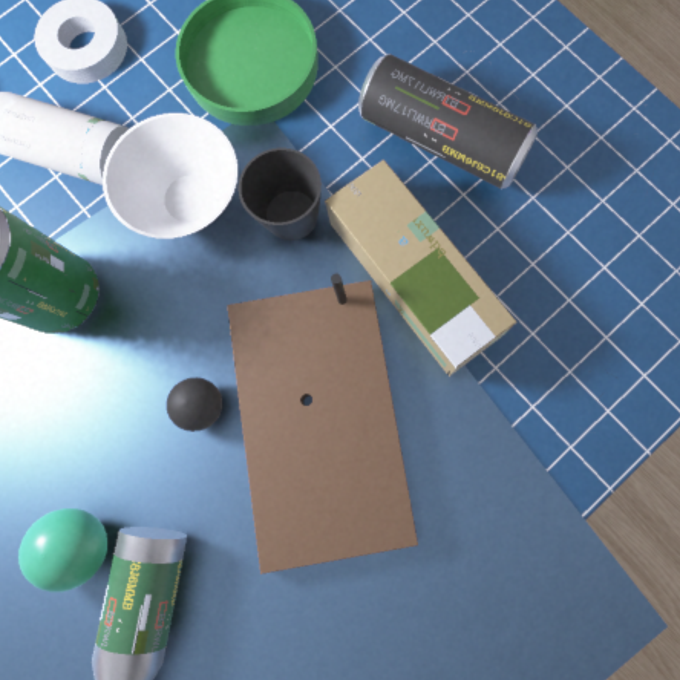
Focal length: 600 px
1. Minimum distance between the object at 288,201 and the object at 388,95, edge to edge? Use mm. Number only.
67
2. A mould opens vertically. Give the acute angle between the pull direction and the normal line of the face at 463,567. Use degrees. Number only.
0
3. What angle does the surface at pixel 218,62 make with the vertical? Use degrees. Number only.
90
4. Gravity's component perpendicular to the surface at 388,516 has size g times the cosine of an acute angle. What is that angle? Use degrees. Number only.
0
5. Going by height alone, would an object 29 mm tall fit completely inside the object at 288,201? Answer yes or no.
yes
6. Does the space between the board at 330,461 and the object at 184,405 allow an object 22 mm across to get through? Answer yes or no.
no
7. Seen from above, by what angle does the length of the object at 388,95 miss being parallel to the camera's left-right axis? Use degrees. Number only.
30
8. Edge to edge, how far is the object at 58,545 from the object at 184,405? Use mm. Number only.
81
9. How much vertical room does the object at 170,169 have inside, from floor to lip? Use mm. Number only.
43
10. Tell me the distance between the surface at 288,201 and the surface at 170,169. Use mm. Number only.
98
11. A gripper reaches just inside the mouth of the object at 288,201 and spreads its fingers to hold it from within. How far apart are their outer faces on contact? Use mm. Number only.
56
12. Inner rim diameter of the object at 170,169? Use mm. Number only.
96
